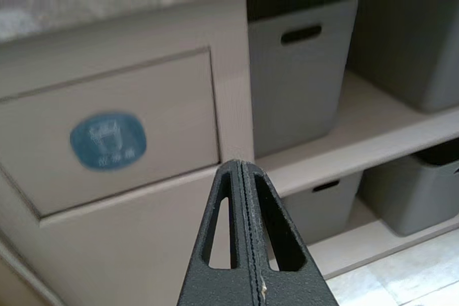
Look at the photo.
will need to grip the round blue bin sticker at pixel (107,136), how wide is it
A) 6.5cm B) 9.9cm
B
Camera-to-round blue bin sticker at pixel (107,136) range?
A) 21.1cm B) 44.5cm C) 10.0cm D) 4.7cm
B
